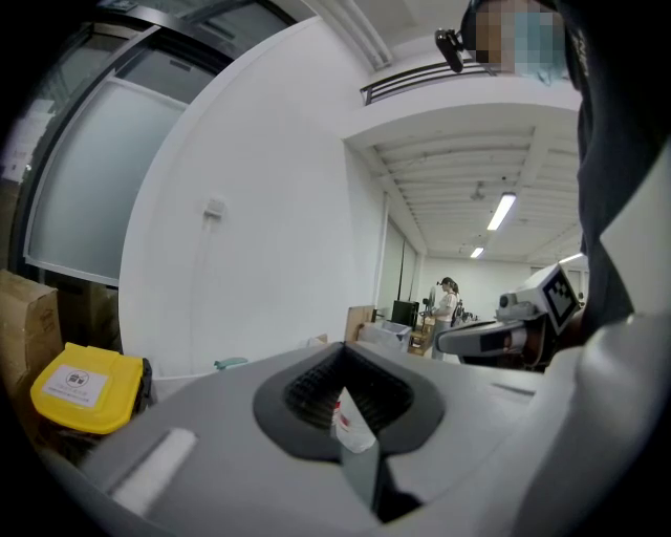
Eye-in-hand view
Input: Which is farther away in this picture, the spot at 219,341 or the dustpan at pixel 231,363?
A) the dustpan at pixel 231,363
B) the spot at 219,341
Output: B
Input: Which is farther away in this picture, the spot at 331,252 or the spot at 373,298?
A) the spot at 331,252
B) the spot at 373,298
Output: B
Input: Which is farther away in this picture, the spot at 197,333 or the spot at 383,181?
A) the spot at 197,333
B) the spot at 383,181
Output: B
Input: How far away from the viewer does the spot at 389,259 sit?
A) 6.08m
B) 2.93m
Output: B
